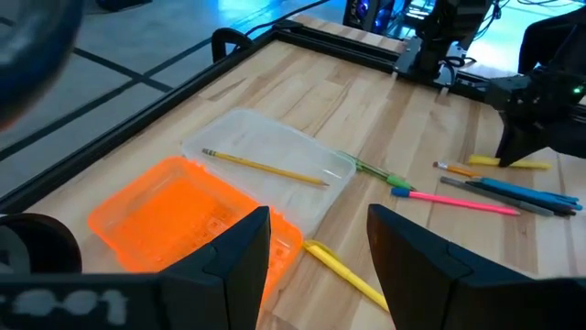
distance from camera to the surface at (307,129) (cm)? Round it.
about 51 cm
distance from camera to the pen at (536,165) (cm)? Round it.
about 48 cm
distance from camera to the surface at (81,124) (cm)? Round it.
about 176 cm
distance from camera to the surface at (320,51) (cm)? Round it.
about 71 cm
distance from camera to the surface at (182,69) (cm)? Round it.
about 227 cm
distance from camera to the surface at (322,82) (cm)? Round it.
about 61 cm
